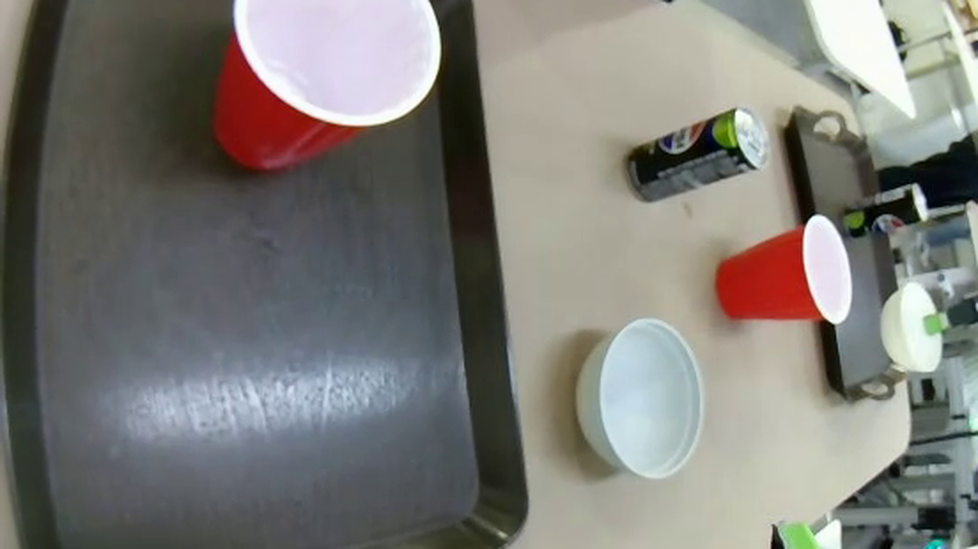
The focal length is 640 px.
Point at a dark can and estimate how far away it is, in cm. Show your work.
Pixel: (698, 154)
Edges: (689, 126), (706, 182)
Size in pixels = sqrt((706 - 689)**2 + (182 - 126)**2) = 59 px
Physical size ~ 4.7 cm
Distance from the camera = focal length * physical size / size in pixels = 640 * 4.7 / 59 = 51.0 cm
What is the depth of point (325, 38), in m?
0.291
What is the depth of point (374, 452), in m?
0.343
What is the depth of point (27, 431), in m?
0.213
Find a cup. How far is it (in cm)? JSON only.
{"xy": [332, 54], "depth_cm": 29.7}
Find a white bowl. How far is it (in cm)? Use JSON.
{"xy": [640, 399], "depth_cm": 48.8}
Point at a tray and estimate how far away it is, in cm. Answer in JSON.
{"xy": [257, 372], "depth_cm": 30.4}
